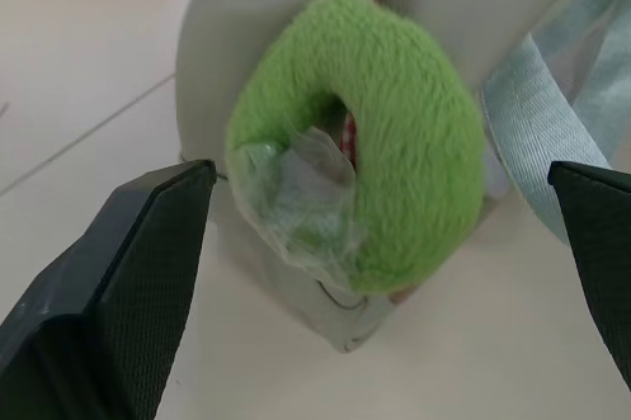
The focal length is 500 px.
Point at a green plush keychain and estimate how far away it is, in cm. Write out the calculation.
Pixel: (348, 52)
Endpoints: (259, 65), (464, 236)
Apparent span = sqrt((464 - 259)^2 + (236 - 65)^2) = 267 px
Physical span ≈ 5.3 cm
Depth = focal length * physical span / apparent span = 500 * 5.3 / 267 = 9.9 cm
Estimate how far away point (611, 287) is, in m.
0.081
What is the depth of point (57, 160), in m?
0.257
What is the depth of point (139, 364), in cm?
6.7
